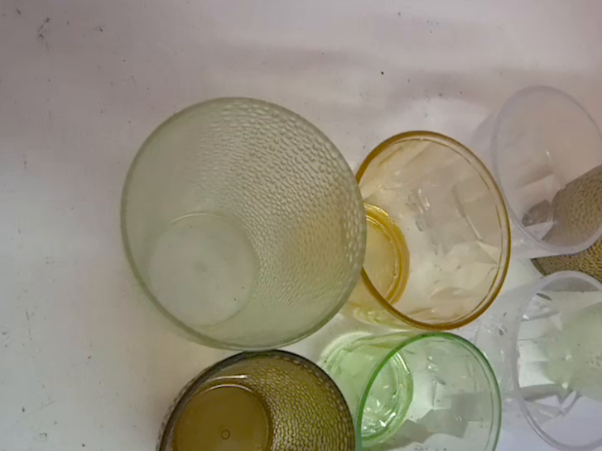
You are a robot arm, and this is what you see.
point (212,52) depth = 31.8 cm
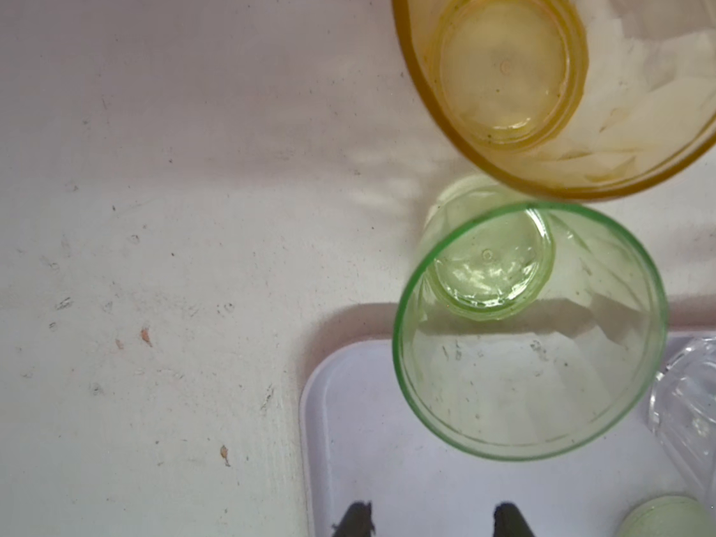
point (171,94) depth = 18.3 cm
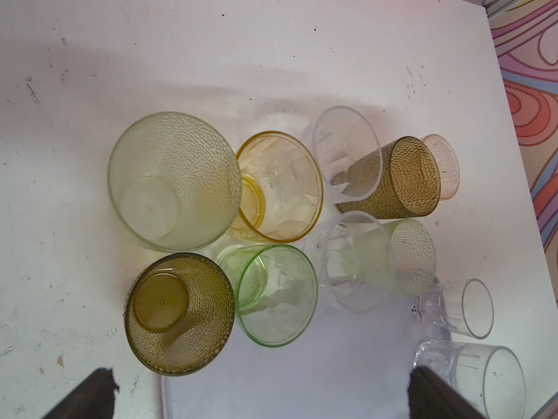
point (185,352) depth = 23.1 cm
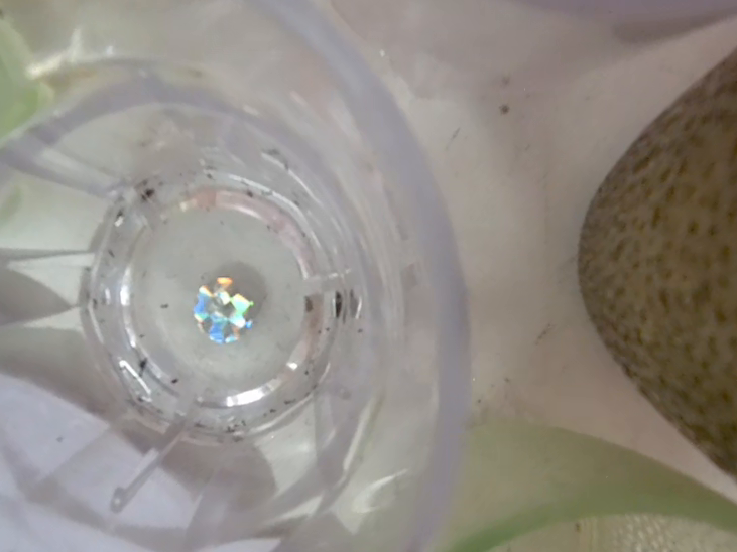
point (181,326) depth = 15.8 cm
